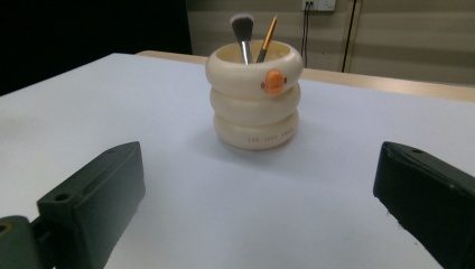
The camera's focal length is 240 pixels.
**how far the holder at column 254, row 94 from the makeup brush at column 243, row 34
Answer in centimetres.**
8.5 cm.

**From this photo, how wide is the holder in centimetres?**
9.7 cm.

**Camera distance of the holder in centimetres?**
23.2 cm.

